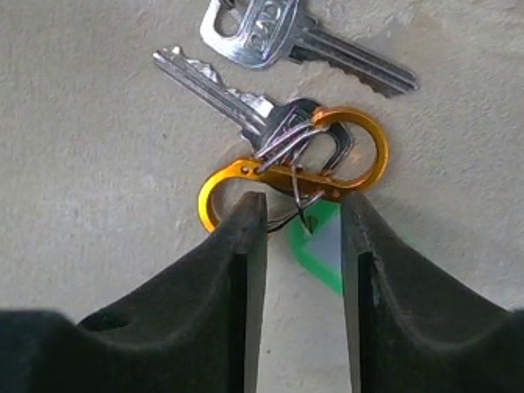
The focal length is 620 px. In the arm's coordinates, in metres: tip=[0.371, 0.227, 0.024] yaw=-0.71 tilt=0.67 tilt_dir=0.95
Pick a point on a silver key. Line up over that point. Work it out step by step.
Silver key: pixel (277, 28)
Spot straight below the gripper: (305, 195)
Offset right in the image ≈ -0.007 m
Offset up in the image ≈ 0.042 m
Image right, in the arm's axes = (cos(yaw), sin(yaw)) = (cos(-0.71), sin(-0.71)) = (0.758, -0.652)
Image up, in the arm's axes = (-sin(yaw), cos(yaw)) = (0.652, 0.758)
Move = offset right × image right + offset up × image up = -0.007 × (0.758, -0.652) + 0.042 × (0.652, 0.758) = (0.022, 0.036) m
Goal = tip + move = (0.371, 0.227) + (0.022, 0.036) = (0.393, 0.263) m
Distance to move = √(0.022² + 0.036²) = 0.042 m
Already lined up (within 0.02 m)? 0.042 ≥ 0.02, so no
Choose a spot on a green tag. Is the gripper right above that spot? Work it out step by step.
Green tag: pixel (316, 252)
Spot straight below the gripper: (305, 195)
Offset right in the image ≈ 0.002 m
Offset up in the image ≈ -0.016 m
Image right, in the arm's axes = (cos(yaw), sin(yaw)) = (cos(-0.71), sin(-0.71)) = (0.758, -0.652)
Image up, in the arm's axes = (-sin(yaw), cos(yaw)) = (0.652, 0.758)
Move = offset right × image right + offset up × image up = 0.002 × (0.758, -0.652) + (-0.016) × (0.652, 0.758) = (-0.009, -0.013) m
Goal = tip + move = (0.371, 0.227) + (-0.009, -0.013) = (0.362, 0.214) m
Distance to move = √((-0.009)² + (-0.013)²) = 0.016 m
Lined up (within 0.02 m)? 0.016 < 0.02, so yes
